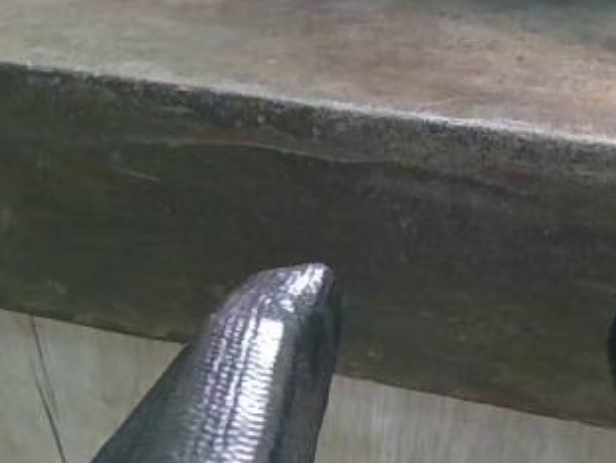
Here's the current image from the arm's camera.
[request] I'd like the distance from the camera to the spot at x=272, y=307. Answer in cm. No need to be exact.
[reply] Close to 8 cm.
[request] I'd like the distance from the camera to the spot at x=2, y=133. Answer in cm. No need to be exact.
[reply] Close to 20 cm.
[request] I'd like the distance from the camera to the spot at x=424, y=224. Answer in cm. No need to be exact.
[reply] Close to 17 cm.
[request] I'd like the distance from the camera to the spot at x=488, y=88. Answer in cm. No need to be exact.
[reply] Close to 17 cm.
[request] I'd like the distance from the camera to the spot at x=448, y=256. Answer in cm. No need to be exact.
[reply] Close to 17 cm.
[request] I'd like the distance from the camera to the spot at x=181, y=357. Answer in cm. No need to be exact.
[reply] Close to 8 cm.
